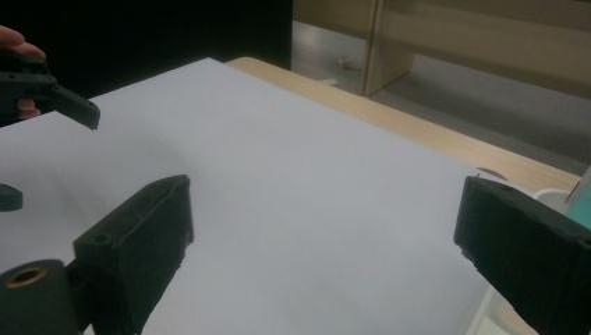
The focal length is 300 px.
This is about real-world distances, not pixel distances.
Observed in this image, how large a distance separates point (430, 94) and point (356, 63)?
611mm

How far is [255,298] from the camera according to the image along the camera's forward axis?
0.788 ft

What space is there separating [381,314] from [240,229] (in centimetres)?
14.4

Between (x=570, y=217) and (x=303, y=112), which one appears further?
(x=303, y=112)

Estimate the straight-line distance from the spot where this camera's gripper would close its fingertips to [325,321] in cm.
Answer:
15.8

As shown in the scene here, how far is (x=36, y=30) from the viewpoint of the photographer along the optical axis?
0.726m

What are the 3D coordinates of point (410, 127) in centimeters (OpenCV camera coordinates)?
(17.7, -6.2, 46.6)

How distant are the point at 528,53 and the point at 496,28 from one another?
0.546 ft

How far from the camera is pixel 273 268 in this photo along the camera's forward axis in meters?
0.260

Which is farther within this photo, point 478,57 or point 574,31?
point 478,57

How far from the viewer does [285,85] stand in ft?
1.878

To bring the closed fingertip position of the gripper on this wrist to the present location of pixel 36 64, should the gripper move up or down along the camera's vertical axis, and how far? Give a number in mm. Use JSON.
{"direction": "up", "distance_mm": 93}

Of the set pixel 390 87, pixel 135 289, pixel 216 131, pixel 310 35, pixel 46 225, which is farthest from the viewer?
pixel 310 35

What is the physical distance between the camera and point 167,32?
3.645ft

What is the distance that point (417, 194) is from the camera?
0.328 meters

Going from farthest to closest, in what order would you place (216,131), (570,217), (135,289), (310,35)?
(310,35), (216,131), (570,217), (135,289)

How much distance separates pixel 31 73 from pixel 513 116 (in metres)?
2.089

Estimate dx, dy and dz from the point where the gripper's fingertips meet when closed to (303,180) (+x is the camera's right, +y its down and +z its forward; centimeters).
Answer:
(0.0, 0.8, 23.3)

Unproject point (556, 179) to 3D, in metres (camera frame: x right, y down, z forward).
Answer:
(0.327, 0.014, 0.376)

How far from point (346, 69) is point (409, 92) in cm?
50.5

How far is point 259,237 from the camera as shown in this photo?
0.933ft

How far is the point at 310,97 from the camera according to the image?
21.27 inches

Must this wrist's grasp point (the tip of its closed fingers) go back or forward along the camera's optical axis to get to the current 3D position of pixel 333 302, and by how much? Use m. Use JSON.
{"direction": "forward", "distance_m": 0.125}

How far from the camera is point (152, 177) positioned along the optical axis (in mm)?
349

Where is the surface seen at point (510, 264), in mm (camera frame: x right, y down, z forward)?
(54, 24, 75)

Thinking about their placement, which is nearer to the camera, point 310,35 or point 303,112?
point 303,112

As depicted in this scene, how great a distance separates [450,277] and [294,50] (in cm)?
245.6
